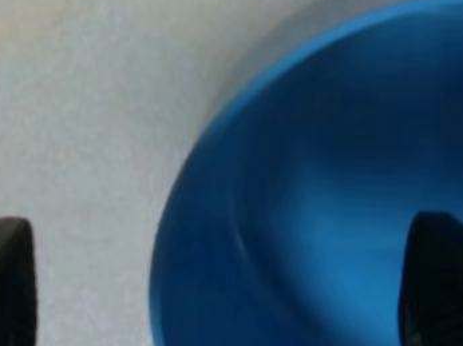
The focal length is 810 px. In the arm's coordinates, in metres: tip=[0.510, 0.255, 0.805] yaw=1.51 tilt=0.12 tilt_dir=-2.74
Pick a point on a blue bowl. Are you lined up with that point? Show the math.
Blue bowl: pixel (384, 193)
Going straight down, the gripper lands at: (218, 131)
Offset right in the picture ≈ 0.038 m
Offset up in the picture ≈ -0.018 m
Picture right, in the arm's axes = (cos(yaw), sin(yaw)) = (cos(1.51), sin(1.51)) = (0.061, 0.998)
Picture up, in the arm's axes = (-sin(yaw), cos(yaw)) = (-0.998, 0.061)
Move = offset right × picture right + offset up × picture up = 0.038 × (0.061, 0.998) + (-0.018) × (-0.998, 0.061) = (0.020, 0.037) m
Goal = tip + move = (0.510, 0.255) + (0.020, 0.037) = (0.530, 0.292) m
Distance to move = √(0.020² + 0.037²) = 0.042 m
Lined up (within 0.02 m)? 0.042 ≥ 0.02, so no
